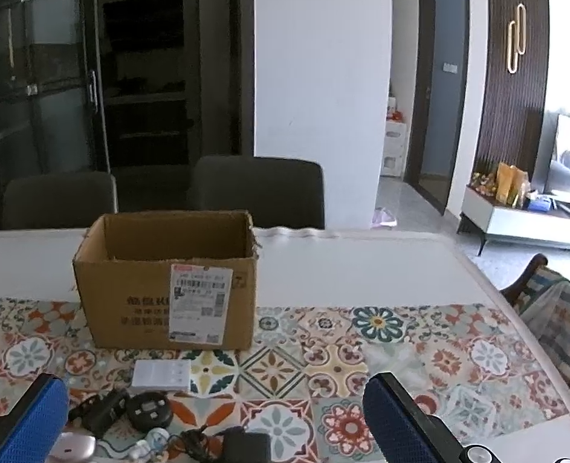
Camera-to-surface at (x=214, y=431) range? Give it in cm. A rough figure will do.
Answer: 38 centimetres
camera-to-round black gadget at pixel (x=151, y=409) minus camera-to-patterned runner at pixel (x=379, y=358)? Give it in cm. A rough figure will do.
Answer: -15 centimetres
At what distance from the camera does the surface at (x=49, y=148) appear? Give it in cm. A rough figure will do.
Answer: 161 centimetres
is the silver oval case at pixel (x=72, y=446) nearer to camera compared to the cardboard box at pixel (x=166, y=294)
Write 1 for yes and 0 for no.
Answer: 1
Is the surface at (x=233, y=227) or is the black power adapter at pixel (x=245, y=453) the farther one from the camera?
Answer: the surface at (x=233, y=227)
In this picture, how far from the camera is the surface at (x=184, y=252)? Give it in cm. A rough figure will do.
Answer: 57 centimetres
